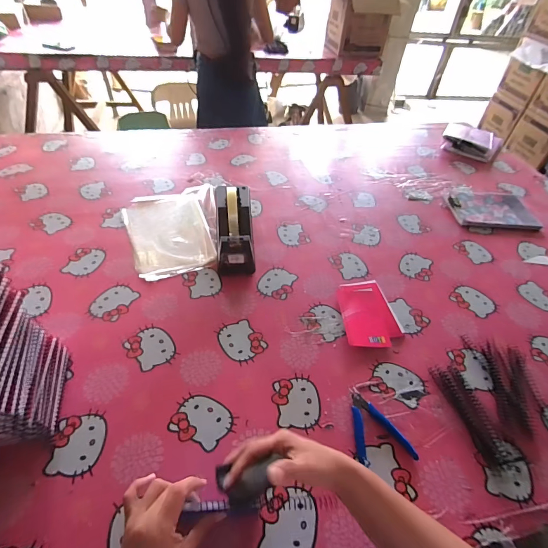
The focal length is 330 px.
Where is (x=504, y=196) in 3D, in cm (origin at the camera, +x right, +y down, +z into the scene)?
(66.4, -22.4, 94.3)

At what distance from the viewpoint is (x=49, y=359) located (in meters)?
0.48

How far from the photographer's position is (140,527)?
314mm

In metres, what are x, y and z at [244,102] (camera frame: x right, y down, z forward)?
(-0.157, -0.902, 1.713)

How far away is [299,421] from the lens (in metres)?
0.49

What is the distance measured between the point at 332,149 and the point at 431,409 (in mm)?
867

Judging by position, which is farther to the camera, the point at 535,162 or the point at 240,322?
the point at 535,162

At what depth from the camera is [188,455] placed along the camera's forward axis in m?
0.45

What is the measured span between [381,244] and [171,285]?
49.1cm

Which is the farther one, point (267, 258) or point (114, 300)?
point (267, 258)

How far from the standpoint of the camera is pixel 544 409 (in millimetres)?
530

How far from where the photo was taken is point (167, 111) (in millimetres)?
2346

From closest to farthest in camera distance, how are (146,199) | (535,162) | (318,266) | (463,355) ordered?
(463,355) → (318,266) → (146,199) → (535,162)

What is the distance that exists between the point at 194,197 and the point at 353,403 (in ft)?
2.03

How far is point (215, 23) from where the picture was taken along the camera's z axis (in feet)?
4.70

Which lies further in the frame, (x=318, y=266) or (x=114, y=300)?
(x=318, y=266)

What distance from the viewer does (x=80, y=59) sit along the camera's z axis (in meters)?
1.68

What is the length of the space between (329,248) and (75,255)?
1.830ft

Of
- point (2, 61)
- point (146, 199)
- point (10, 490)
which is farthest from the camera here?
point (2, 61)

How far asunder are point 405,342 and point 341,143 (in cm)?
82.6

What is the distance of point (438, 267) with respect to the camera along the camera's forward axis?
73.9cm

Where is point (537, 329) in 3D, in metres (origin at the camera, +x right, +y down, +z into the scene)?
(0.511, 0.107, 0.633)

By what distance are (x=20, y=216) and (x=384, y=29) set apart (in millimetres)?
1988
